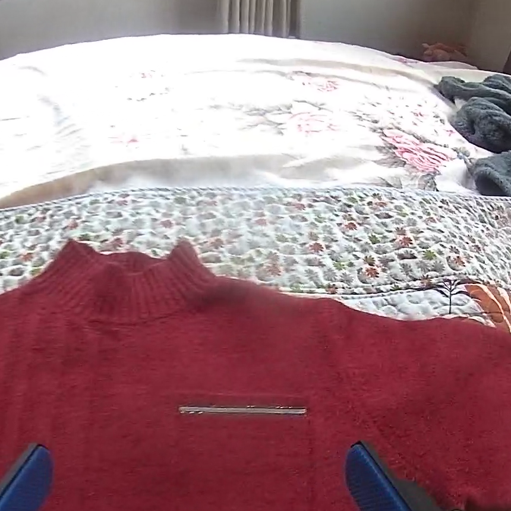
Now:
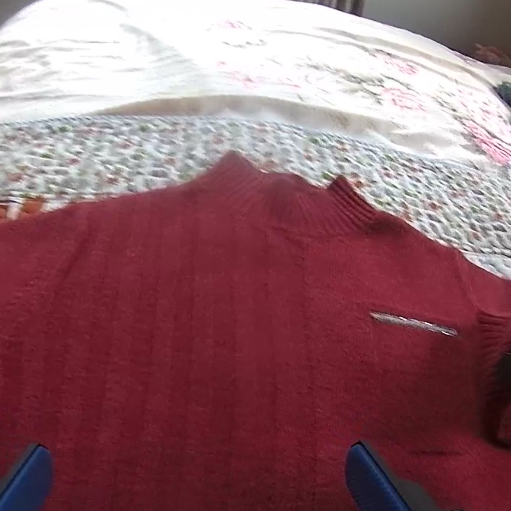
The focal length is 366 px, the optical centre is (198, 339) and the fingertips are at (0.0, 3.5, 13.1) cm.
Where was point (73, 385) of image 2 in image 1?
out of view
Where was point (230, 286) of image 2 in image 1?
[39, 392]
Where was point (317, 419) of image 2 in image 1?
out of view
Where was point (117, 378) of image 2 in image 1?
out of view
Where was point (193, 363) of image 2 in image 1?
[1, 468]
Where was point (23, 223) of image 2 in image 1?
out of view
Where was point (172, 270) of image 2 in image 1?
out of view
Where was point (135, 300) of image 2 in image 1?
out of view
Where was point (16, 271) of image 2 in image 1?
out of view
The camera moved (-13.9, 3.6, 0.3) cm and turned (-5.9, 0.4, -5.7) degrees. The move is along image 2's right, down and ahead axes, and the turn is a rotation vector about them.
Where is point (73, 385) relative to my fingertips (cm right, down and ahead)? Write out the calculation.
Same point in image 1: out of view, so can't triangulate
Depth by eye ~ 20.0 cm
Right of the camera ~ -7.2 cm
Down from the camera ~ 2.6 cm
Offset = (right, down, depth) - fingertips = (-7.2, 2.6, 20.0) - (0.0, 3.5, 13.1) = (-7.2, -0.9, 6.9) cm
If I closed now, would that point be between the fingertips? no
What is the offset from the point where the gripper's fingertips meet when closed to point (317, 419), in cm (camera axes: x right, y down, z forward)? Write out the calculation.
Same point in image 1: out of view, so can't triangulate
Depth by eye ~ 20.0 cm
Right of the camera ~ 6.9 cm
Down from the camera ~ 4.6 cm
Offset = (right, down, depth) - fingertips = (6.9, 4.6, 20.0) - (0.0, 3.5, 13.1) = (6.9, 1.1, 6.9) cm
If I closed now, would that point be between the fingertips? no
